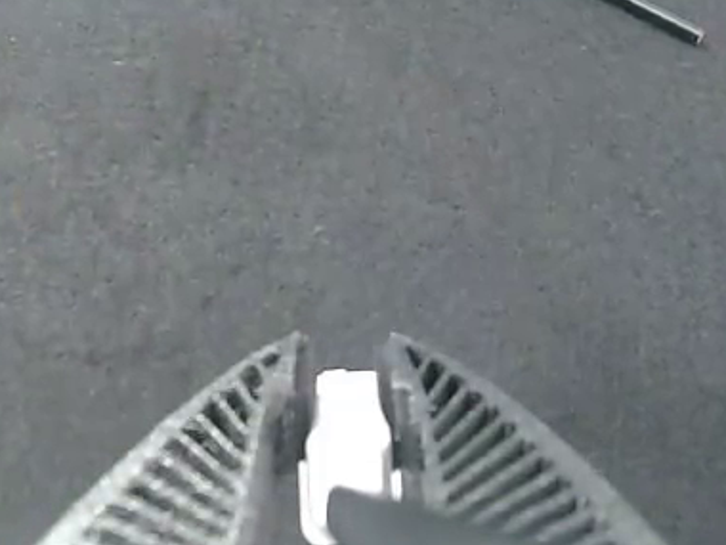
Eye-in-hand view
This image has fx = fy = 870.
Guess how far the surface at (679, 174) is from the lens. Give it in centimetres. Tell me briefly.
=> The surface at (679, 174) is at a depth of 22.7 cm.
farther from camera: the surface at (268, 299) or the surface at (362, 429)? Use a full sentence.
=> Comparing how far the surface at (268, 299) and the surface at (362, 429) are from the camera, the farther is the surface at (268, 299).
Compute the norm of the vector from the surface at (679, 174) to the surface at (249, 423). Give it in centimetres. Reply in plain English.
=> Straight-line distance, the surface at (679, 174) to the surface at (249, 423): 15.7 cm.
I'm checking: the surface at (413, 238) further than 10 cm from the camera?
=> yes
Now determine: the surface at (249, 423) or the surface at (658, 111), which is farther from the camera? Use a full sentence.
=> Between the surface at (249, 423) and the surface at (658, 111), the greater distance from the camera belongs to the surface at (658, 111).
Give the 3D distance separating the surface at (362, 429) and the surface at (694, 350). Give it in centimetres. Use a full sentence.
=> The surface at (362, 429) and the surface at (694, 350) sit about 12.1 cm from each other.
